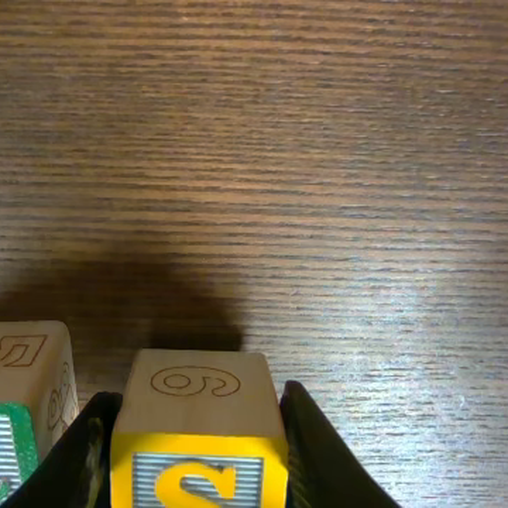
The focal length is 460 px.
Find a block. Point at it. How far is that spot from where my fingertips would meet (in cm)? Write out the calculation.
Where the fingertips would meet: at (183, 417), depth ≈ 9.5 cm
Block: at (198, 456), depth ≈ 7.9 cm
Forward = object depth − fingertip depth = 7.9 − 9.5 = -1.6 cm
Right of the fingertips ≈ 0.3 cm
Down from the fingertips ≈ 0.1 cm
Distance = √(forward² + right² + down²) = √((-1.6)² + 0.3² + 0.1²) = 1.6 cm
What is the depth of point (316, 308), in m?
0.11
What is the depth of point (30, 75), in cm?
8.9
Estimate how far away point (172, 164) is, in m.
0.10
